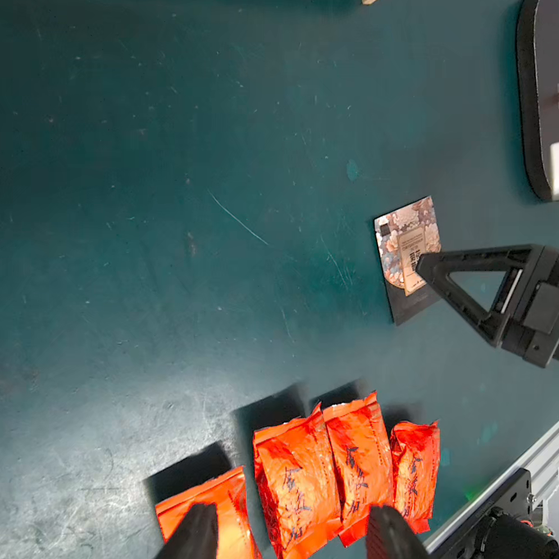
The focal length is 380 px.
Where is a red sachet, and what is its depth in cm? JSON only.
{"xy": [295, 462], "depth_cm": 24.4}
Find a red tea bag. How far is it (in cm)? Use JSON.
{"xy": [414, 441], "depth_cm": 31.4}
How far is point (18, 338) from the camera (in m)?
0.178
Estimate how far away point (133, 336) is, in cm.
20.7
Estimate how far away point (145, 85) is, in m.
0.202
